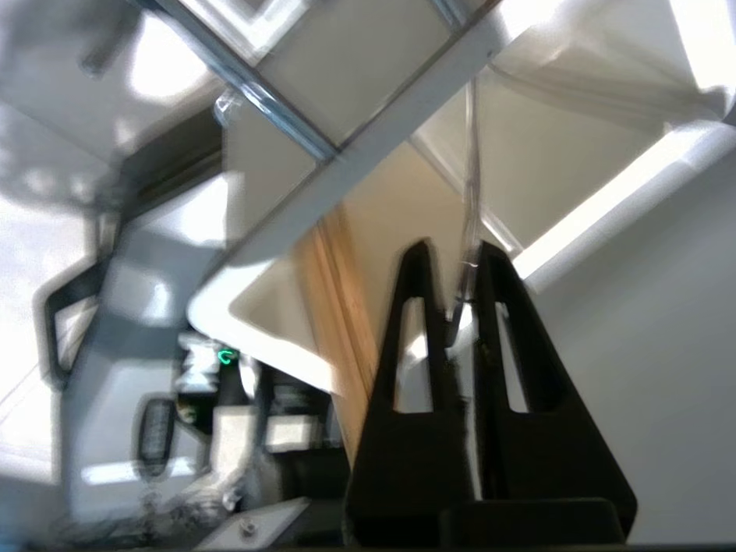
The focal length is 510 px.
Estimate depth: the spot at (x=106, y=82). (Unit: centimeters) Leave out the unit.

63.9

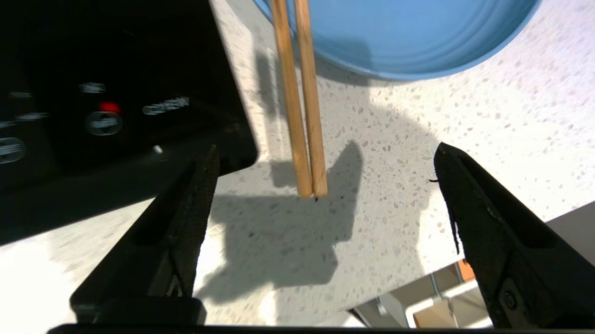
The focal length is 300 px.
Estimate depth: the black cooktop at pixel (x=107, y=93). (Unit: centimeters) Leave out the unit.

15.5

